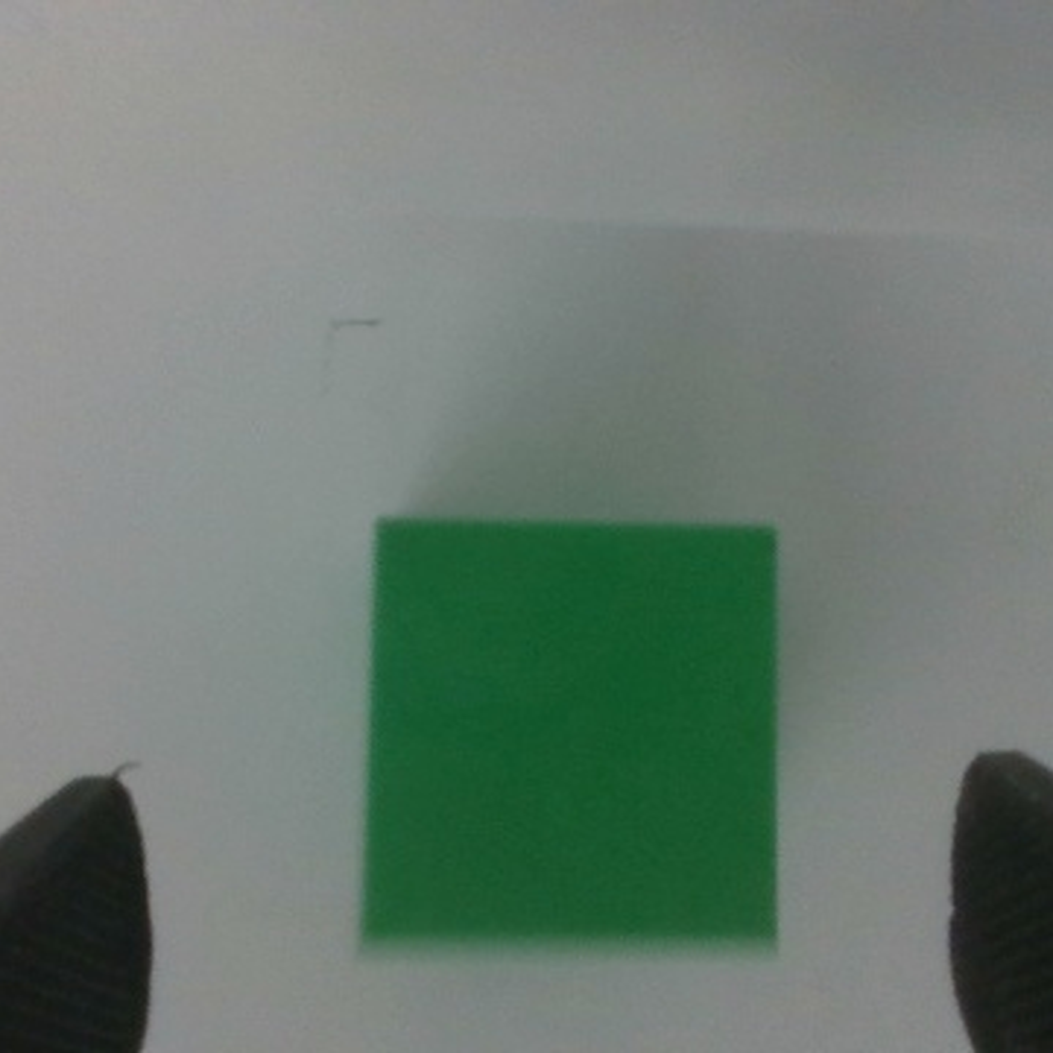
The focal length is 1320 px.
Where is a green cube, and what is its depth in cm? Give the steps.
Pixel: (571, 759)
Endpoints: (568, 525), (568, 937)
Size in pixels = 937 - 525 = 412 px
Physical size ≈ 4.7 cm
Distance from the camera = focal length * physical size / size in pixels = 1320 * 4.7 / 412 = 15.1 cm
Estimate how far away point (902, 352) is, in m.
0.210
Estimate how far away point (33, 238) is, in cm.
20.4
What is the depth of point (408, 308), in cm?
20.7
